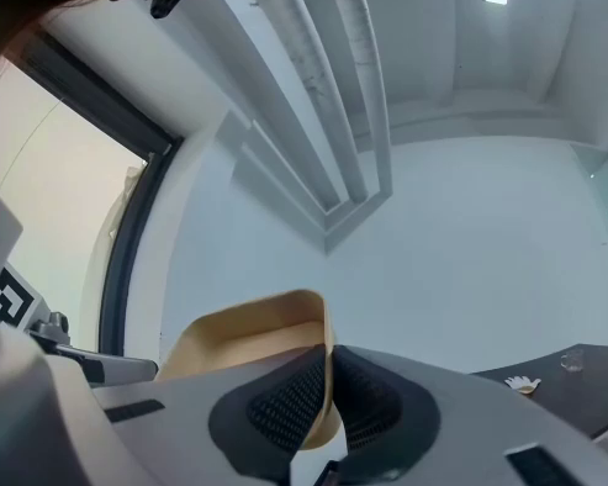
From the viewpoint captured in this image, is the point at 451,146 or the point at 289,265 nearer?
the point at 289,265

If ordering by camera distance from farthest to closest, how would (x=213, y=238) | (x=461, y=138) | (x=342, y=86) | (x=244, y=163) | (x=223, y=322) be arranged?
1. (x=342, y=86)
2. (x=461, y=138)
3. (x=244, y=163)
4. (x=213, y=238)
5. (x=223, y=322)

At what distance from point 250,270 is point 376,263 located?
0.884 m

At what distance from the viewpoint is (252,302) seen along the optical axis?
0.157m

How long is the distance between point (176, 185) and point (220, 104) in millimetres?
319

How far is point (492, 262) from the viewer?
2.792 ft

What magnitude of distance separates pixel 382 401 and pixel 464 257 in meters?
1.349

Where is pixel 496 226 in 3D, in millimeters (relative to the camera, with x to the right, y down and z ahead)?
(1318, -130, 900)

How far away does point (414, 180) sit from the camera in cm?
128.8

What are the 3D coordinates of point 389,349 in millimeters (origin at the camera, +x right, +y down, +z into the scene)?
(521, 670, 988)

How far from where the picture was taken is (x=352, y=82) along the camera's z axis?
5.493ft

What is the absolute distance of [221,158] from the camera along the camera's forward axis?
51.8 centimetres

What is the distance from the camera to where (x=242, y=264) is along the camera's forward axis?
62.7cm

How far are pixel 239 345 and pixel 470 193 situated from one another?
164.4cm

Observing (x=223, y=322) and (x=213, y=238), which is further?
(x=213, y=238)

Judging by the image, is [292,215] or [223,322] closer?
[223,322]

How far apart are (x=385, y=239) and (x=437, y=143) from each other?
3.461ft

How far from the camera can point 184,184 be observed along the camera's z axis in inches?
17.92

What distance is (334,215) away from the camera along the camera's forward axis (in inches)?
58.79

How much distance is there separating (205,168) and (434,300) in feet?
4.284

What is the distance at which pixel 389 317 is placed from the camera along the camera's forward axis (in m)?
1.054

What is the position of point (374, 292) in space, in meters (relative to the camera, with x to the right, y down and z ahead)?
(0.462, 0.332, 1.151)

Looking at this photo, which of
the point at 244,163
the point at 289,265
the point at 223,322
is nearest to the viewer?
the point at 223,322
